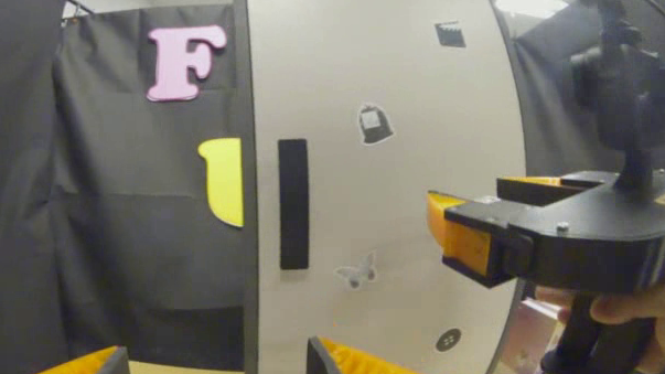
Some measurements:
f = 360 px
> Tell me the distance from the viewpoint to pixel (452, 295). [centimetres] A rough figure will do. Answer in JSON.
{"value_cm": 45}
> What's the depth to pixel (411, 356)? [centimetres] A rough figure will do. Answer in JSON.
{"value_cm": 44}
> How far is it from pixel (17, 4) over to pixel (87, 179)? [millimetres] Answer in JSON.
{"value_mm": 791}
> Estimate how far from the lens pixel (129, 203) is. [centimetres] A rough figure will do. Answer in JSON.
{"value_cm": 95}
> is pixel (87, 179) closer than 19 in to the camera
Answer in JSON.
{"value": false}
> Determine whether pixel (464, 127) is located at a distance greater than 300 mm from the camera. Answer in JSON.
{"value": true}
